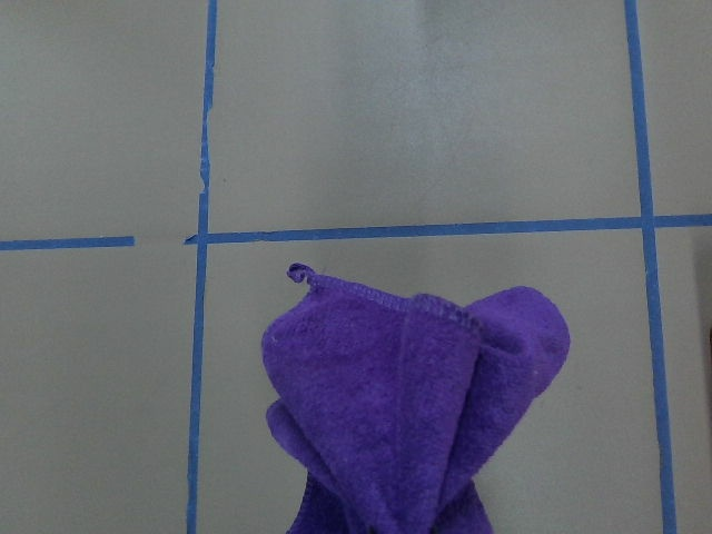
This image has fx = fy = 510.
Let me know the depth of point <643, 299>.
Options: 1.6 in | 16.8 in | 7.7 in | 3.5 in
16.8 in
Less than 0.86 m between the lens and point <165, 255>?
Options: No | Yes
Yes
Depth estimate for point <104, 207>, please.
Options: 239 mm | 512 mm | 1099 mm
512 mm
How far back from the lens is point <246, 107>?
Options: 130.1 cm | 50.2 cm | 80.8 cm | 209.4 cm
50.2 cm
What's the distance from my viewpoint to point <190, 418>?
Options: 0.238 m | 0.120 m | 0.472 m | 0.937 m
0.472 m
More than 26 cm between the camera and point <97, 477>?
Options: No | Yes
Yes
